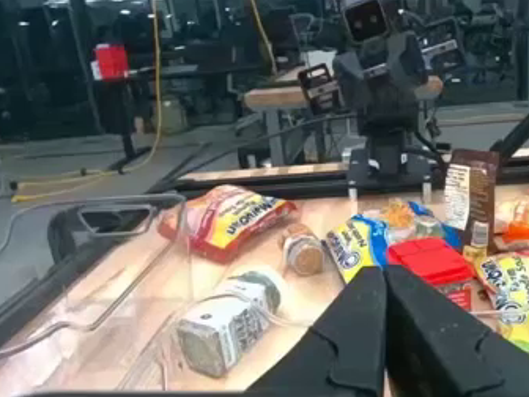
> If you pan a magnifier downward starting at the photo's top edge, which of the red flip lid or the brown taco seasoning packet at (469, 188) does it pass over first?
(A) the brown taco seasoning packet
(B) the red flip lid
A
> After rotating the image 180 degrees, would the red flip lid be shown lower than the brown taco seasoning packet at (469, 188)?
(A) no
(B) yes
A
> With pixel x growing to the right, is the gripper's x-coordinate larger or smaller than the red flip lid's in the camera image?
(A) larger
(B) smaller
B
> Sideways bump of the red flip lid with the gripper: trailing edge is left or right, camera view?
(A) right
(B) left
B
